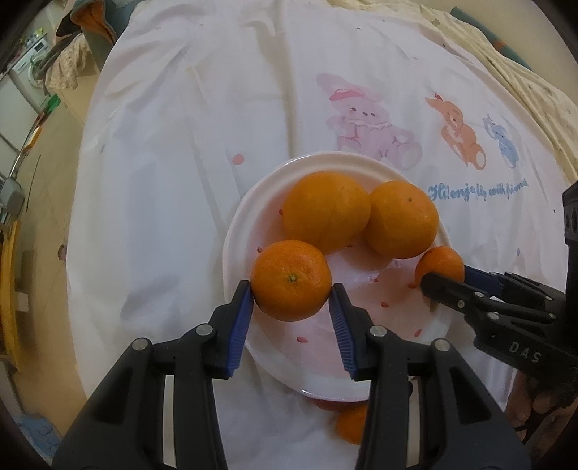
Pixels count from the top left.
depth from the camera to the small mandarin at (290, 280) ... 10.3 cm.
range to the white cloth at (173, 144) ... 17.2 cm.
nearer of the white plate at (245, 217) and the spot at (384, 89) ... The white plate at (245, 217).
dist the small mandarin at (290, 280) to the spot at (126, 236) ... 12.4 cm.
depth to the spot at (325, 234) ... 14.0 cm.
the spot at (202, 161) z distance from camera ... 17.4 cm.
